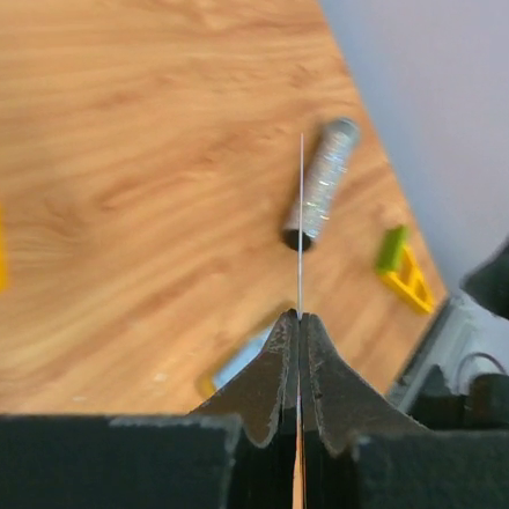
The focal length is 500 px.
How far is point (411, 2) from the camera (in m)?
0.789
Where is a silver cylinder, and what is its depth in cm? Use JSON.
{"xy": [319, 185], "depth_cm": 60.7}
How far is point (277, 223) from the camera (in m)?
0.584
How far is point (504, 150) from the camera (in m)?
0.808
